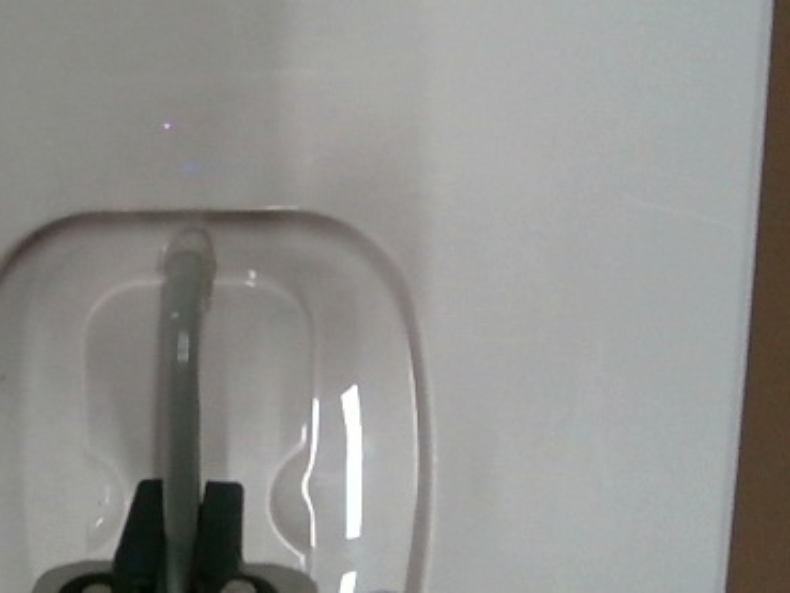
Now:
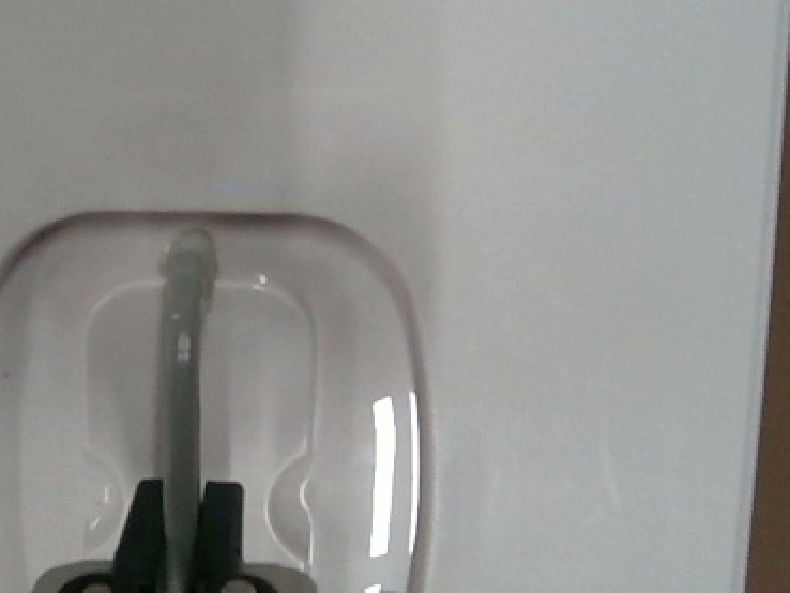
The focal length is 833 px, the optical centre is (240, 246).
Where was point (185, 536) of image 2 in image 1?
on the gripper
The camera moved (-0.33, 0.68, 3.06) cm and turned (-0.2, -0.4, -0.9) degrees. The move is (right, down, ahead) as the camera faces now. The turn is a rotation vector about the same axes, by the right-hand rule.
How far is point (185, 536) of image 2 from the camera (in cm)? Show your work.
Same point in image 1: it moves with the camera, so can't triangulate
Depth ~ 14.9 cm
